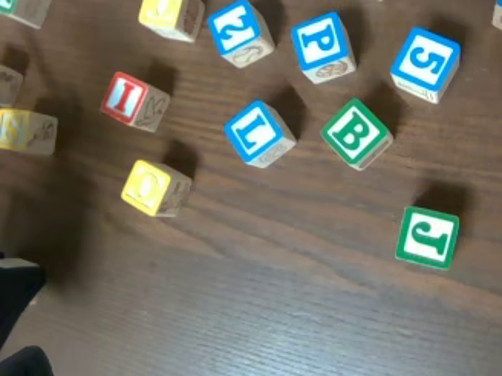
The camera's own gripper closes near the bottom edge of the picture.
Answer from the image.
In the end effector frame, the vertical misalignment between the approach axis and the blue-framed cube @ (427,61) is 22mm up.
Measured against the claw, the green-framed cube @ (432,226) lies right.
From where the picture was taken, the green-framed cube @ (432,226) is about 274mm away.
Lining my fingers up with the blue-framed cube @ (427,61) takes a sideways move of 77mm to the right.
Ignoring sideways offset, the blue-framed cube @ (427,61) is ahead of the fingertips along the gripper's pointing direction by 213mm.
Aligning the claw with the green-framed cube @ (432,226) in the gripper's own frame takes 78mm to the right and 60mm down.
